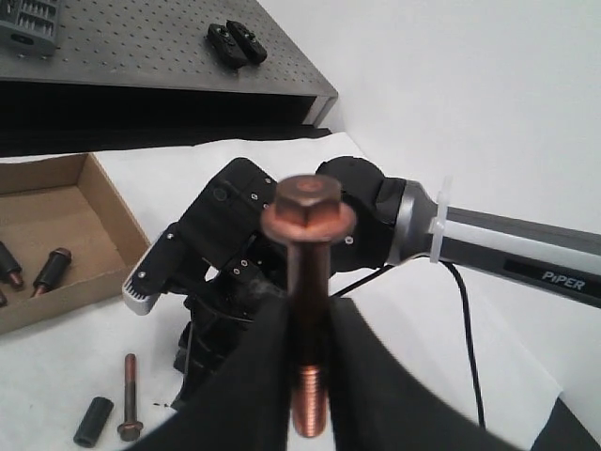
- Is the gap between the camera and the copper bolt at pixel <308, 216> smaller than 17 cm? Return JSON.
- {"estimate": true}
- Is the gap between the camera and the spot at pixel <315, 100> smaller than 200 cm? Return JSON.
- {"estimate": true}
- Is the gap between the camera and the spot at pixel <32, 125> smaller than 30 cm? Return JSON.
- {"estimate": false}
